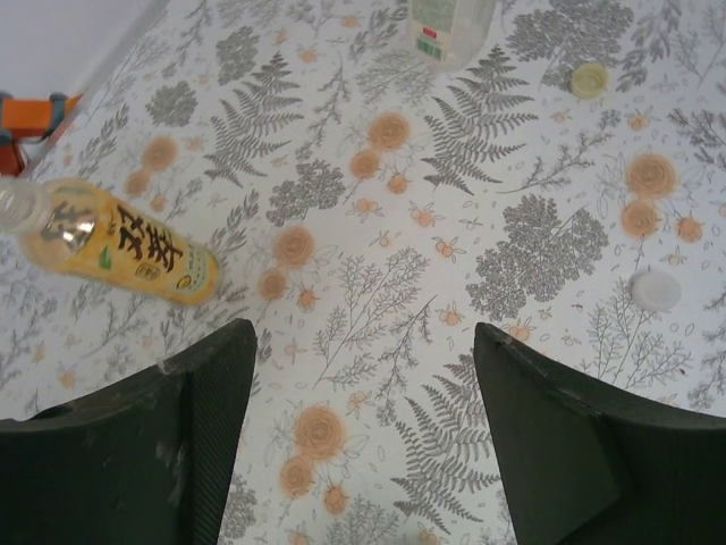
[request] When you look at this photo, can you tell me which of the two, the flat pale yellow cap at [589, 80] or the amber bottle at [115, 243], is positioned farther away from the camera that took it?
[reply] the flat pale yellow cap
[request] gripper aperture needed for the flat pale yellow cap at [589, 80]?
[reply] approx. 33 millimetres
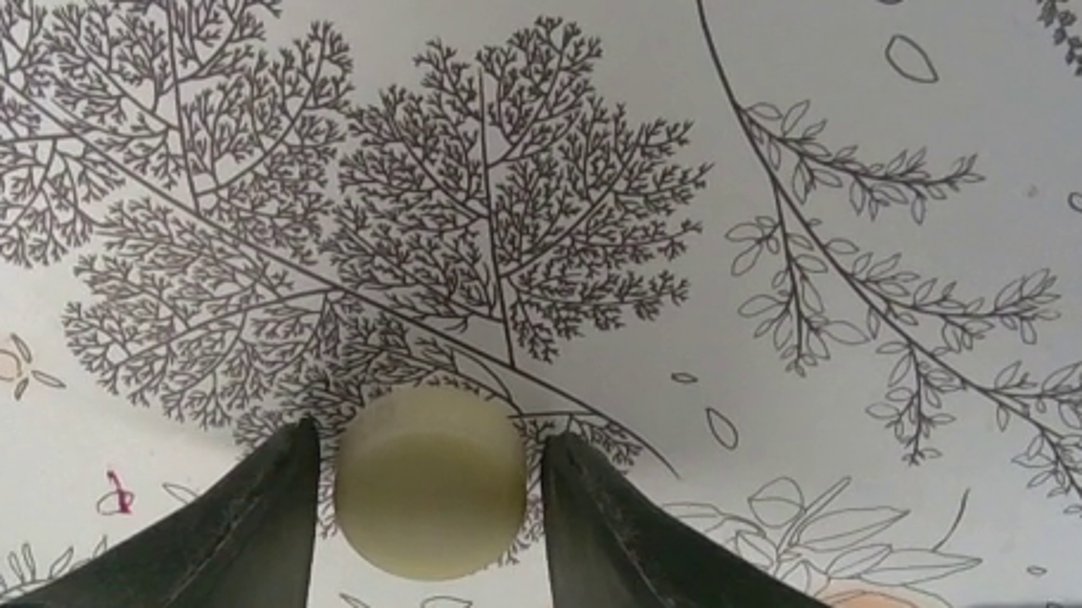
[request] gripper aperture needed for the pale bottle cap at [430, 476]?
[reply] approx. 29 millimetres
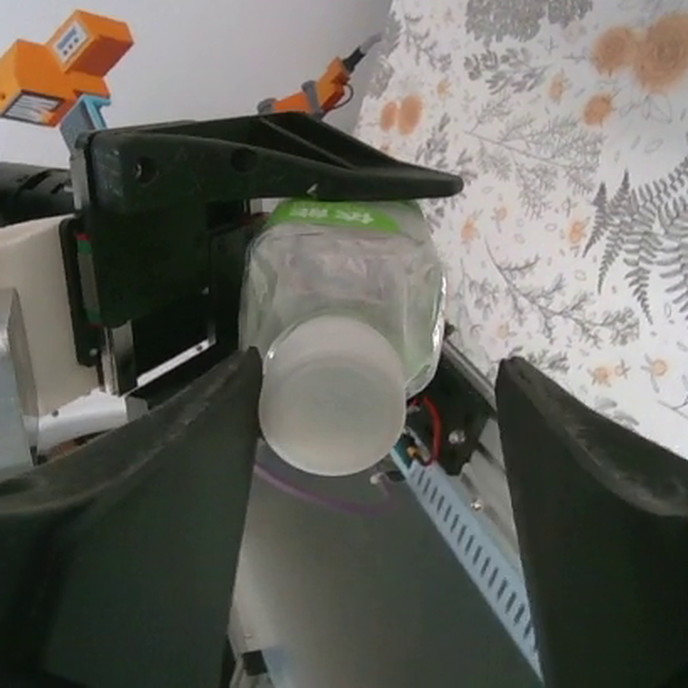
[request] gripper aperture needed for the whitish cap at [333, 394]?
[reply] approx. 30 millimetres
